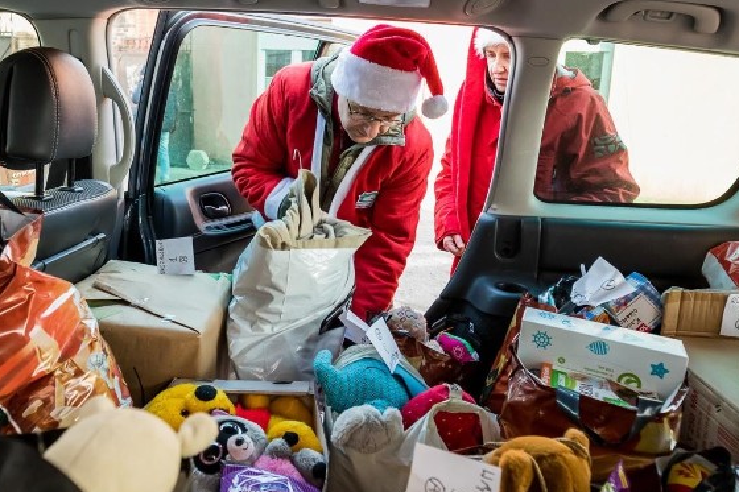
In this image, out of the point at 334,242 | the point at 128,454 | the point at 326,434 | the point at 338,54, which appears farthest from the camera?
the point at 338,54

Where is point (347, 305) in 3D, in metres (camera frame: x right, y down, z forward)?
(-0.07, 0.19, 2.02)

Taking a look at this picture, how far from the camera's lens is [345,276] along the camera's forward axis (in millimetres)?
1953

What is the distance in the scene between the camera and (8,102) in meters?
1.58

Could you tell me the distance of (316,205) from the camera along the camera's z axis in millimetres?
1866

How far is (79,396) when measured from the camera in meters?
1.23

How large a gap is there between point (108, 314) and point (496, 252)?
1.38 meters

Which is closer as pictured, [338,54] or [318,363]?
[318,363]

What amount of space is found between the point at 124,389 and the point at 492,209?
4.83 ft

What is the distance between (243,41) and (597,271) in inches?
81.9

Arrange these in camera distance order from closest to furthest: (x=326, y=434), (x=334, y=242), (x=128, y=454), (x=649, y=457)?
(x=128, y=454) → (x=649, y=457) → (x=326, y=434) → (x=334, y=242)

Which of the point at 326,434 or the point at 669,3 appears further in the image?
the point at 669,3

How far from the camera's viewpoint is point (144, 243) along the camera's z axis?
2.52 m

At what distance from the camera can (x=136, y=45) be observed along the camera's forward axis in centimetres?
251

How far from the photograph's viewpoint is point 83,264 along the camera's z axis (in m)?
1.94

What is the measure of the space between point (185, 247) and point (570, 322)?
123 centimetres

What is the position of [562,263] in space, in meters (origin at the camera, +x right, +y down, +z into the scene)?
(0.72, 0.06, 2.34)

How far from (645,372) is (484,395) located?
0.54m

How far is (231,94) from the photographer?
3.30 m

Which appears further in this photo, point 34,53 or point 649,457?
point 34,53

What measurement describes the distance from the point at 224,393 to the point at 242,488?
42 cm

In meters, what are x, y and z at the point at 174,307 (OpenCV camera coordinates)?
(-0.58, 0.18, 1.79)

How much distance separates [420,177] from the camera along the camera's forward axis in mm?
2441
